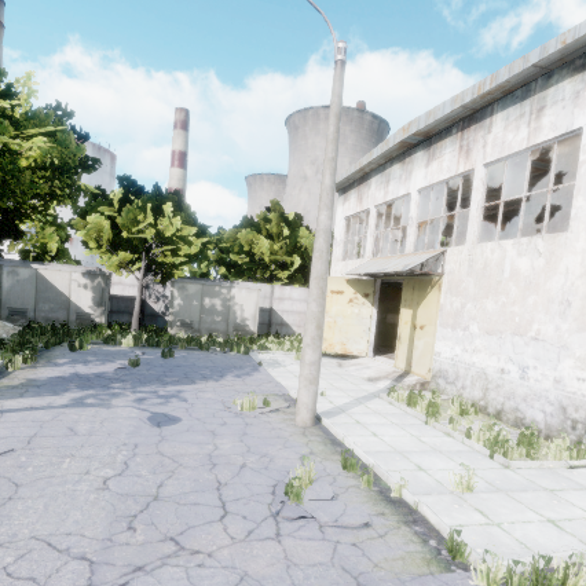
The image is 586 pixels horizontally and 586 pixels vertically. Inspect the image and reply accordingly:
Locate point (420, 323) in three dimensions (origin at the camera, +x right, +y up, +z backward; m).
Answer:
(5.07, -1.32, -17.55)

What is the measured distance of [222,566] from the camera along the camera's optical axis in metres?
4.74

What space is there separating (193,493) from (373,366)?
46.7ft

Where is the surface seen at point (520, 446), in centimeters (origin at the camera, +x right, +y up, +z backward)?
(510, -347, -962)

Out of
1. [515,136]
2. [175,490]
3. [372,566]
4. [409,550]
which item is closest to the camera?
[372,566]

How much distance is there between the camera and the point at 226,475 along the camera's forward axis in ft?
23.7

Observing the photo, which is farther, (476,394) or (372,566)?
(476,394)

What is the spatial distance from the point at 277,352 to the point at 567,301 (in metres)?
14.4

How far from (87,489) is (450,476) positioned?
6356 millimetres

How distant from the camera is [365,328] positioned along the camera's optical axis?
21912mm

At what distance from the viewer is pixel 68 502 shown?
5.82 meters

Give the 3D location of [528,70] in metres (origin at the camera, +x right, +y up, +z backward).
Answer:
(6.59, 6.12, -13.04)

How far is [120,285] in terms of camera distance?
29.0m

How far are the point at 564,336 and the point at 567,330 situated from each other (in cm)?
16

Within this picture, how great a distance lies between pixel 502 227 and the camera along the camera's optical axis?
27.6 meters

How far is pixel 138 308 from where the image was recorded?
25.1 m

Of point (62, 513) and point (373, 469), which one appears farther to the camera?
point (373, 469)

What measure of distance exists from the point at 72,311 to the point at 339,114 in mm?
20330

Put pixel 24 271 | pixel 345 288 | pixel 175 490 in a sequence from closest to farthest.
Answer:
pixel 175 490
pixel 345 288
pixel 24 271

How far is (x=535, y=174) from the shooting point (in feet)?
73.0

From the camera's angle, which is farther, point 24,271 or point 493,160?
point 24,271

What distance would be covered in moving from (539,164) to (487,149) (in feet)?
25.5

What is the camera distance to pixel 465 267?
50.2 ft
